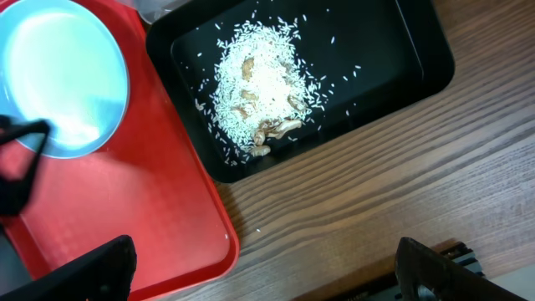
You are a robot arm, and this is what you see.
### Which direction along each gripper axis, and how far, to get the fingertips on the black tray seen at 387,30? Answer in a sentence.
Go 12.9 centimeters to the right, 6.8 centimeters up and 24.4 centimeters forward.

